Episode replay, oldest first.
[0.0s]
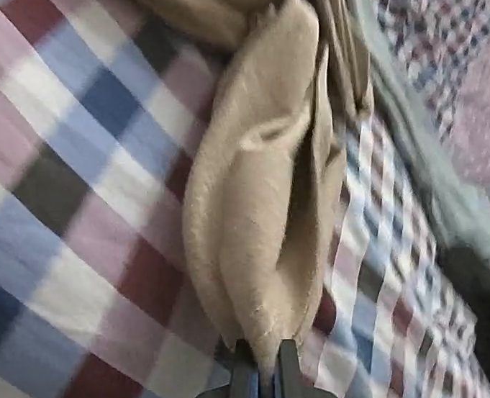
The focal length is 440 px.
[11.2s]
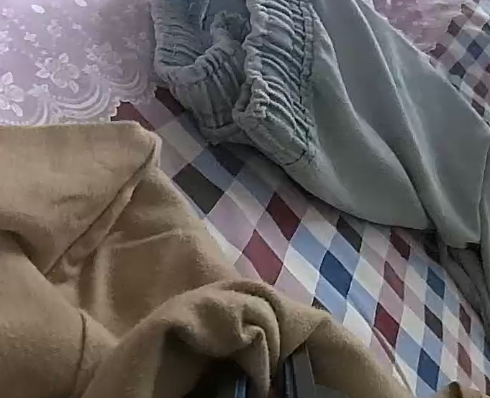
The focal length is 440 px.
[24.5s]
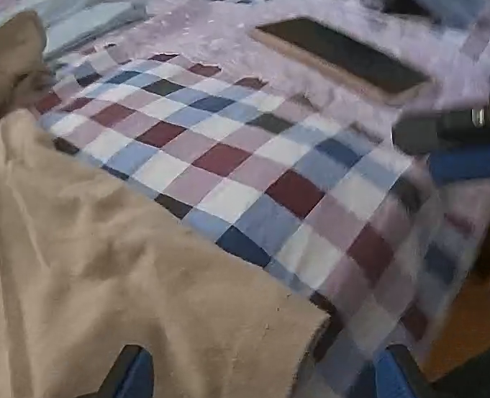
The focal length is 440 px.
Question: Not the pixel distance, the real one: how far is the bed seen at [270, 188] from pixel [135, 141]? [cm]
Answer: 9.6

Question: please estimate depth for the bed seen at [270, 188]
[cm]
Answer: 22.5

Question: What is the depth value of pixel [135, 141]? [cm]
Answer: 26.8

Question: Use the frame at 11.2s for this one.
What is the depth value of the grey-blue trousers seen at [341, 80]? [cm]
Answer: 27.2

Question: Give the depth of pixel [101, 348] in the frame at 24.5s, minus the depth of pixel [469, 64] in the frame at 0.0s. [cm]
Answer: -76.4

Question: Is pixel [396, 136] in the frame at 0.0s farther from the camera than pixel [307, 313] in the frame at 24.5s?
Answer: Yes

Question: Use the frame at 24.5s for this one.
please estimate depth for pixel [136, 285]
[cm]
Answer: 17.8

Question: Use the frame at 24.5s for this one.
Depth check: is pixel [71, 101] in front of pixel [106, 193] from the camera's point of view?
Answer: No

